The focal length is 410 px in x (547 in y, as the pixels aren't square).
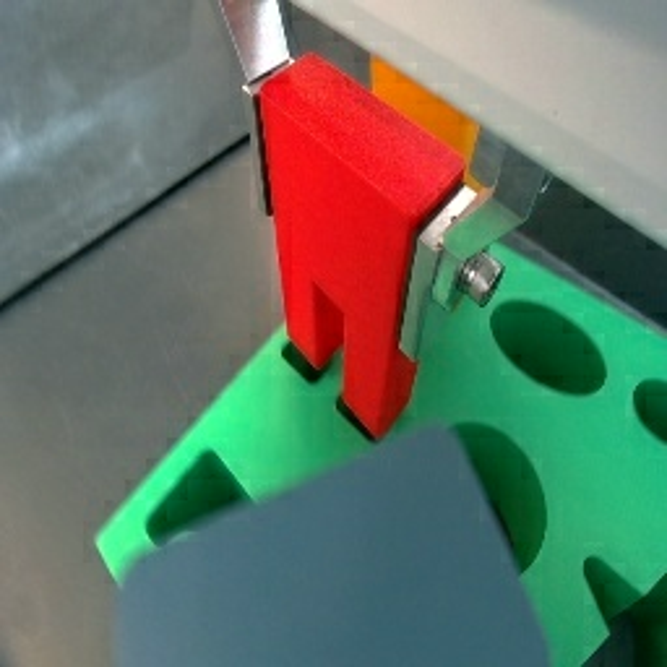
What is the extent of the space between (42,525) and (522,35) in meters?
0.291

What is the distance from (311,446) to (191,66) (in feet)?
1.123

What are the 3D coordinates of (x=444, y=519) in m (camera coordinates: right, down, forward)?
(0.019, 0.023, 0.067)

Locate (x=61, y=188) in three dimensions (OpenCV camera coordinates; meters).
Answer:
(-0.230, -0.094, 0.350)

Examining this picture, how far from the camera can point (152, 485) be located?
18.8 centimetres

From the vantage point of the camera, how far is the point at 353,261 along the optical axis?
129 millimetres

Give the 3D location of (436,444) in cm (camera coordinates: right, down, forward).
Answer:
(2.0, 1.5, 7.3)

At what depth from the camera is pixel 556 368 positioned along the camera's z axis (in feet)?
0.744

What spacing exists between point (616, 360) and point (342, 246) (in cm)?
15.1

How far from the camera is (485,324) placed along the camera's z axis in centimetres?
21.2

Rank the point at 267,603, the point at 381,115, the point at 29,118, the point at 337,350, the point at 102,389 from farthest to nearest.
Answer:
the point at 29,118, the point at 102,389, the point at 337,350, the point at 381,115, the point at 267,603

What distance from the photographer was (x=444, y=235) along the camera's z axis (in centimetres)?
10.0

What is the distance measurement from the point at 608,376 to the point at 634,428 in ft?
0.069

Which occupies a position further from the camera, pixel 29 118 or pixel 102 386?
pixel 29 118

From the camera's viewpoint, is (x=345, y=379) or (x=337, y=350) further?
(x=337, y=350)

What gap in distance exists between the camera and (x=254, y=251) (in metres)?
0.335

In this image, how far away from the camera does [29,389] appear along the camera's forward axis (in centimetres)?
29.0

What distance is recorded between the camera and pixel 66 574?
0.223 m

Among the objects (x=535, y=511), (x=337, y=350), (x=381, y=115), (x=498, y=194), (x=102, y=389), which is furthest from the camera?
(x=102, y=389)

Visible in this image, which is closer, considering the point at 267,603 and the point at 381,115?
the point at 267,603

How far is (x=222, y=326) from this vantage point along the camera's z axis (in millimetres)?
298

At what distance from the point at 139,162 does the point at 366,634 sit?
0.393m

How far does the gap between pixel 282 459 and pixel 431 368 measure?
0.261 ft
